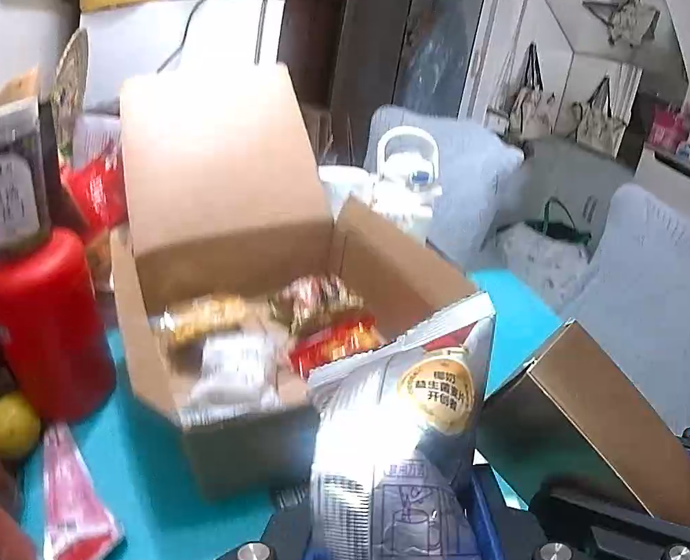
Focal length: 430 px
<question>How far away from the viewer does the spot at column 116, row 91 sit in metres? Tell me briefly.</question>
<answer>Around 0.857 m.</answer>
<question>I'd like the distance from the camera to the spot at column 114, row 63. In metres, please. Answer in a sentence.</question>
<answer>That's 0.821 m.</answer>
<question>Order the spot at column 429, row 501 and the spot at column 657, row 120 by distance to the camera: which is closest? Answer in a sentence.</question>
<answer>The spot at column 429, row 501 is in front.</answer>
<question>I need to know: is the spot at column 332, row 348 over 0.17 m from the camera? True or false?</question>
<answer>true</answer>
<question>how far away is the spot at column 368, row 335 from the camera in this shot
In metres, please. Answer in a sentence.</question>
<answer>It's 0.405 m away.</answer>
